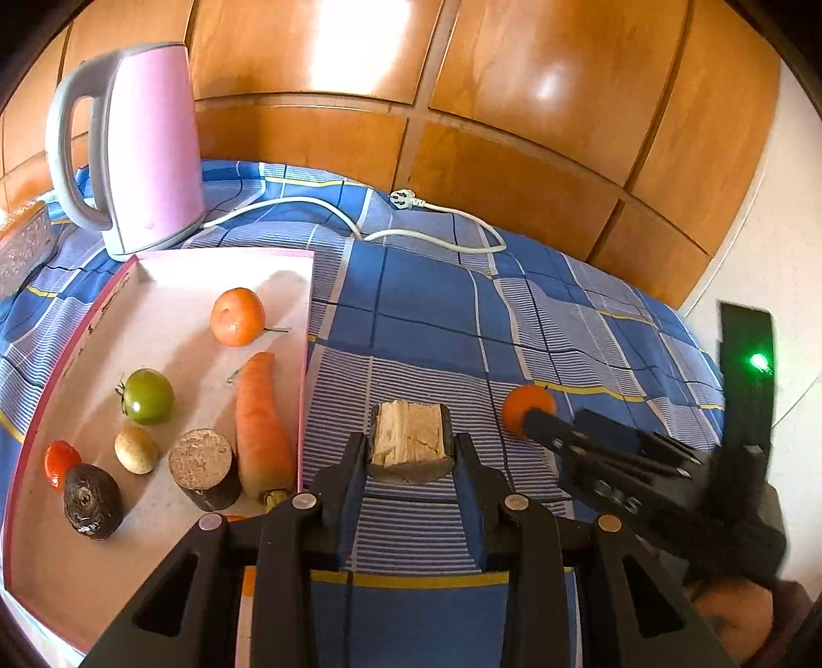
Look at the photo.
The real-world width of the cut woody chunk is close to 1.2 inches.
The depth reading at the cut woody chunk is 4.2 inches.
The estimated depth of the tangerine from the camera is 7.1 inches.
